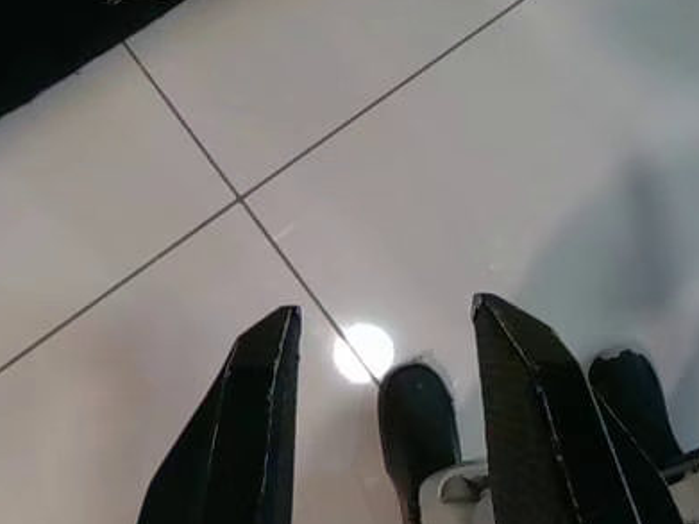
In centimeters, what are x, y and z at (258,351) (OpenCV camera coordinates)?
(-1.2, 1.2, 9.8)

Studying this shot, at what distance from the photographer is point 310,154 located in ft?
2.306

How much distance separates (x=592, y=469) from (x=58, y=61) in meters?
0.701

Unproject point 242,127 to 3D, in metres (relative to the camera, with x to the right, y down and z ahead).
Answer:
(-0.106, -0.133, 0.699)

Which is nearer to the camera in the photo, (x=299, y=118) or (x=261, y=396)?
(x=261, y=396)

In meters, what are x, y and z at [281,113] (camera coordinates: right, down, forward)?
(-0.068, -0.148, 0.705)

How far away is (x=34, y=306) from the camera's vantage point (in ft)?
2.170

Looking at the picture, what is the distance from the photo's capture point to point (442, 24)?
2.402ft

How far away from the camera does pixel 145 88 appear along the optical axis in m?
0.690

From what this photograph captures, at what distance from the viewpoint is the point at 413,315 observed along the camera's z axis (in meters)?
0.701

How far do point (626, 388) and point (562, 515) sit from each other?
2.184 ft

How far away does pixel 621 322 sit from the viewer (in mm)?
724

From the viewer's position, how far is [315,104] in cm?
70.9

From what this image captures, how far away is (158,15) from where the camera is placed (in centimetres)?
69.7

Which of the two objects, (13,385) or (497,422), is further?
(13,385)

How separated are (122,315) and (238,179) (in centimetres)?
16.9

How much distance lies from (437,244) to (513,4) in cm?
26.7

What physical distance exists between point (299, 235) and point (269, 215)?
35 millimetres

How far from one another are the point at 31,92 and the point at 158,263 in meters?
0.205

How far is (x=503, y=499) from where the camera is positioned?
100 millimetres
